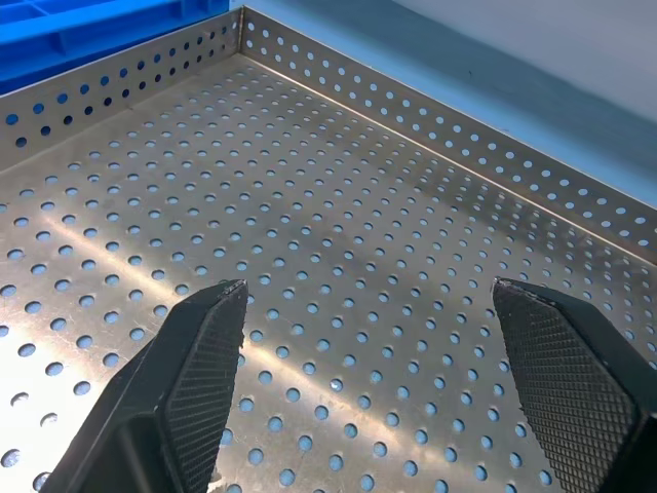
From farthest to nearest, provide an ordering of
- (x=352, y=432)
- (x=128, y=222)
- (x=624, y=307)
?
1. (x=624, y=307)
2. (x=128, y=222)
3. (x=352, y=432)

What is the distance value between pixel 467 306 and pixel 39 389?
0.240 metres

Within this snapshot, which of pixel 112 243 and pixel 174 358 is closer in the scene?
pixel 174 358

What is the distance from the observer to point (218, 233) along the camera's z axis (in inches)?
10.06

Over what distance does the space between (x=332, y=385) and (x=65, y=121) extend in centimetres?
23.8

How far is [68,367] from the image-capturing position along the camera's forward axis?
0.183 m

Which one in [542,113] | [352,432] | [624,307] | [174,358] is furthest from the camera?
[542,113]

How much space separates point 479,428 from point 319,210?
0.170 m

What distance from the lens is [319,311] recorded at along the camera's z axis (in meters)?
0.238

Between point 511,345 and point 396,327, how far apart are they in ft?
0.508

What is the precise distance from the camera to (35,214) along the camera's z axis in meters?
0.230

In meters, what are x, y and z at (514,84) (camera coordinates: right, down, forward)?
(0.256, -0.213, 0.534)

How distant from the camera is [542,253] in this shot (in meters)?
0.326

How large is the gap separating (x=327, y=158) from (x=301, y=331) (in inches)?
6.31

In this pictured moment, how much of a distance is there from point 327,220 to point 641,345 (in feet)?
0.788

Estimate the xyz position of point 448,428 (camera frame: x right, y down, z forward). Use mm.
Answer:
(66, 96, 211)

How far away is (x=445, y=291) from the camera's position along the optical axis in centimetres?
27.4

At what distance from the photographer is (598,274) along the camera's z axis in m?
0.326

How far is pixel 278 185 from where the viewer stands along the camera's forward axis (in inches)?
11.75

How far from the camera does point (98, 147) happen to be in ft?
0.901

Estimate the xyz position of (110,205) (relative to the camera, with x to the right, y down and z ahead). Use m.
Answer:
(-0.130, -0.024, 0.247)

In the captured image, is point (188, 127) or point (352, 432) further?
point (188, 127)

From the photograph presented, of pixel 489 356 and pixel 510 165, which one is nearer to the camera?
pixel 489 356
